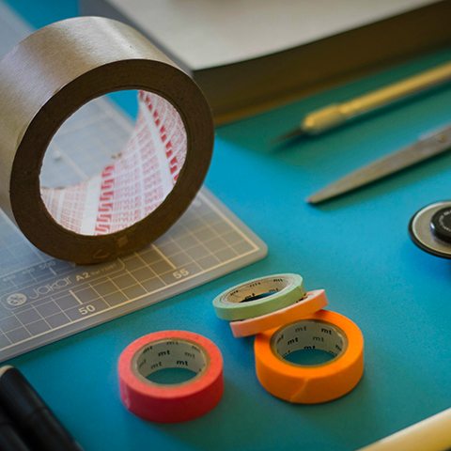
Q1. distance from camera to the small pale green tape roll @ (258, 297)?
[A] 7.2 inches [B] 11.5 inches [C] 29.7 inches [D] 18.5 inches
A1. [D]

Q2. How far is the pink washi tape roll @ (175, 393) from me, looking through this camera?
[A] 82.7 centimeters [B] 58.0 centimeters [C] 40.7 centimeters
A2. [C]

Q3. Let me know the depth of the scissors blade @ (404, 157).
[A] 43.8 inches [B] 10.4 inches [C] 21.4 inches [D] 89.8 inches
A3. [C]

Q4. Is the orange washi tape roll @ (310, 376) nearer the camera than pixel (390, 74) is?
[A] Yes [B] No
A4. [A]

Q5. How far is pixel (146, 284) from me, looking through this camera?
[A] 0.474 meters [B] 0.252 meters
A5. [A]

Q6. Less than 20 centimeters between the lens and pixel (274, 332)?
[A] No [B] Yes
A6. [A]

